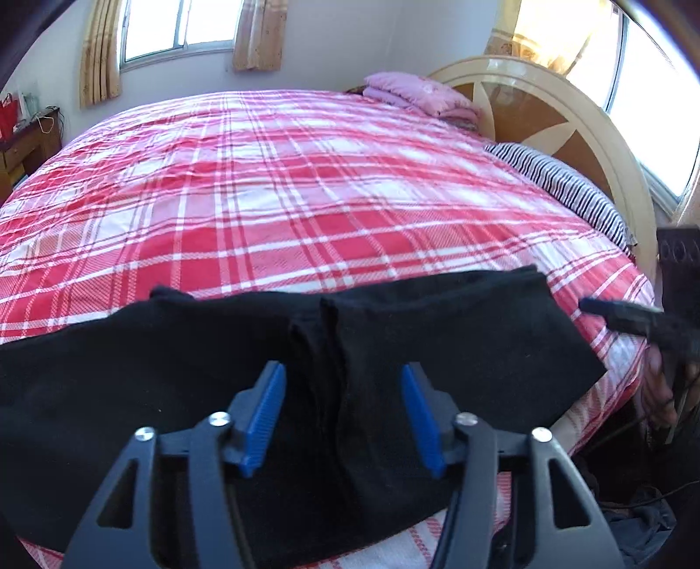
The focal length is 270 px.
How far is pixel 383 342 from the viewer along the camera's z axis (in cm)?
15.0

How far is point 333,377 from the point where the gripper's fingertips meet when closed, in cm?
0.7

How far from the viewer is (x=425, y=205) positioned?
30.2 centimetres

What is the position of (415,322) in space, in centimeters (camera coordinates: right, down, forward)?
(4.5, 1.5, 16.2)

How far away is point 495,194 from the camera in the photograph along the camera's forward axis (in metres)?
0.416

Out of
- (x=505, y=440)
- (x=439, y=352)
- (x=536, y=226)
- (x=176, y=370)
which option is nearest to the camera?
(x=505, y=440)

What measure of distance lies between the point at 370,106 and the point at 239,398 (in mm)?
1152

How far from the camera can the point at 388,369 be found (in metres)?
0.143

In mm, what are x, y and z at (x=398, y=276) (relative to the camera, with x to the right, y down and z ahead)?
(44, -17, 209)

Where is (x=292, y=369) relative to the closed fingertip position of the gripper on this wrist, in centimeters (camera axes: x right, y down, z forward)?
(-2.6, 0.2, 0.2)

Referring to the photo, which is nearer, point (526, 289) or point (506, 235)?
point (526, 289)

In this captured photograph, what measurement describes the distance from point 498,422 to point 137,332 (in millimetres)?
224

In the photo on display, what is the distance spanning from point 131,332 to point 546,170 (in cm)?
102.0

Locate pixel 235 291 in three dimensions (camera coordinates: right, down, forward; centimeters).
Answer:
(-7.3, -0.5, 17.1)

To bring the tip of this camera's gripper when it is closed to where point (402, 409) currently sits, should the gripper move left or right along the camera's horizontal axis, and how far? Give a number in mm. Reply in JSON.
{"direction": "right", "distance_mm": 32}

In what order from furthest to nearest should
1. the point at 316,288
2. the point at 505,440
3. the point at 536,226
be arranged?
1. the point at 536,226
2. the point at 316,288
3. the point at 505,440

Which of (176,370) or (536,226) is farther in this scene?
(536,226)

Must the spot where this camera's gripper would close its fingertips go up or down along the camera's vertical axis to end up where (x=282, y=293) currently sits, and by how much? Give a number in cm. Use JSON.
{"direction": "up", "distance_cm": 3.8}

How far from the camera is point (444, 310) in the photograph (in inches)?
6.78

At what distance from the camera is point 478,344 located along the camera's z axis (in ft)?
0.541

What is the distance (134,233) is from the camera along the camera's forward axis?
0.187m

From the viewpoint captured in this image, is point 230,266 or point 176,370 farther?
point 230,266

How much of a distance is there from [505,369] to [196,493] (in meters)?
0.186

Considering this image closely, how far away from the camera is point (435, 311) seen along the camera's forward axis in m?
0.170

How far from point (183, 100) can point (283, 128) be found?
78.6 cm

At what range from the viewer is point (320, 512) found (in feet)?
0.312

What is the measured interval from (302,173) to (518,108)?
1282 mm
